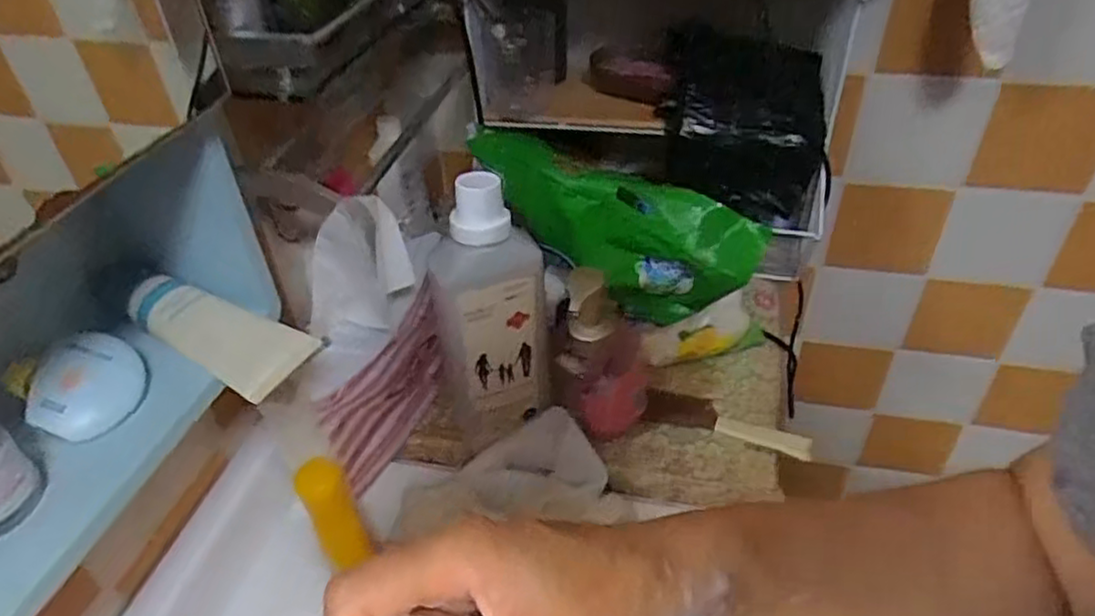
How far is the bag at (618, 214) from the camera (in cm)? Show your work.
Opposite edges: (469, 149), (766, 252)
True size ≈ 28.3 cm
Size in the image = sqrt((766 - 469)^2 + (252 - 149)^2) = 314 px
Focal length ≈ 700 px
Distance = focal length * true size / size in the image = 700 * 28.3 / 314 = 63.1 cm
